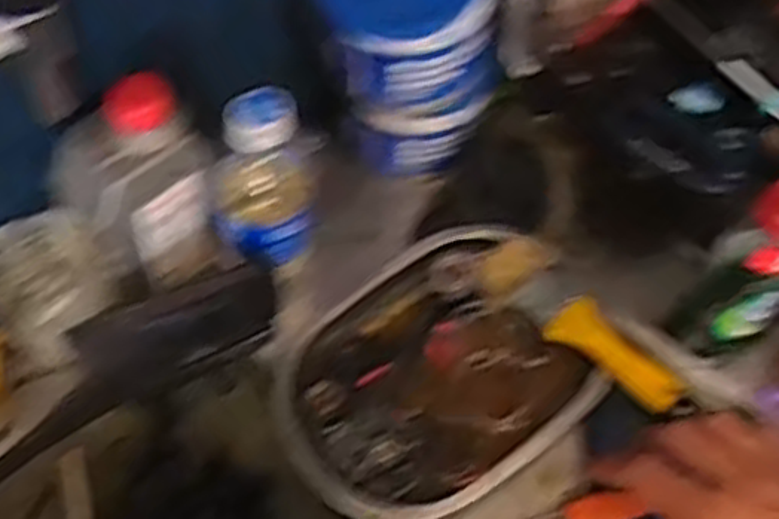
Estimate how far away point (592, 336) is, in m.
0.62
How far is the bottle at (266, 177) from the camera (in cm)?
59.8
